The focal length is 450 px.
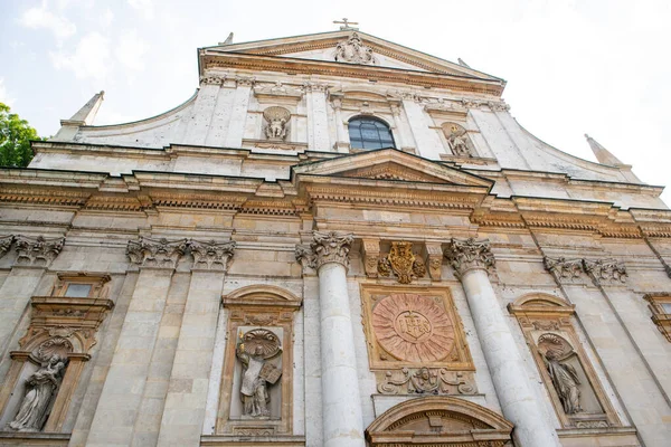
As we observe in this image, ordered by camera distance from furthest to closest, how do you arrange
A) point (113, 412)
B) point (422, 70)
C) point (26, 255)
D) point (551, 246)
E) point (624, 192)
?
1. point (422, 70)
2. point (624, 192)
3. point (551, 246)
4. point (26, 255)
5. point (113, 412)

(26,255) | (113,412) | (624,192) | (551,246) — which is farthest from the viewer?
(624,192)

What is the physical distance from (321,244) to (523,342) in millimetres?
4663

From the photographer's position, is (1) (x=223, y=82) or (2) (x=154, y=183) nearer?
(2) (x=154, y=183)

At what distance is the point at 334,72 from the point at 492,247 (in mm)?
8651

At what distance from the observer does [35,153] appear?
37.4 feet

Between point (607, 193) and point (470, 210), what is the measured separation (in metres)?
5.55

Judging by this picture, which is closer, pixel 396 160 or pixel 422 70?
pixel 396 160

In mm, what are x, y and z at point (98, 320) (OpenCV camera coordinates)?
(-4448, 1819, 8469)

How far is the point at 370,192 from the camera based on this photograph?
34.4 ft

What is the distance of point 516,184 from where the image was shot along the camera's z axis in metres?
12.8

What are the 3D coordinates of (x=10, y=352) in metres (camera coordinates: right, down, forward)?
(-5.60, 2.23, 7.77)

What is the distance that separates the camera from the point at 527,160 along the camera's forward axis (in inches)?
550

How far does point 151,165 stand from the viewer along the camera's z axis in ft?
38.0

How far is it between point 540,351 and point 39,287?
10139 millimetres

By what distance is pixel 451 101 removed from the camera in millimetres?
16172

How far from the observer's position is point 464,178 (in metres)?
11.1

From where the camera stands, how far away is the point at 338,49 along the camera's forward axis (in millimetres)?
17312

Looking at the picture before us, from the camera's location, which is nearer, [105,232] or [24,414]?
[24,414]

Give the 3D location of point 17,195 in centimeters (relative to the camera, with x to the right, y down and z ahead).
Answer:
(-708, -63, 1002)

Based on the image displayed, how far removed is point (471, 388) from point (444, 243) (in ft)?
10.6

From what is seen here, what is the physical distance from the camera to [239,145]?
12391mm

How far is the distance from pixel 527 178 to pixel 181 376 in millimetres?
10522
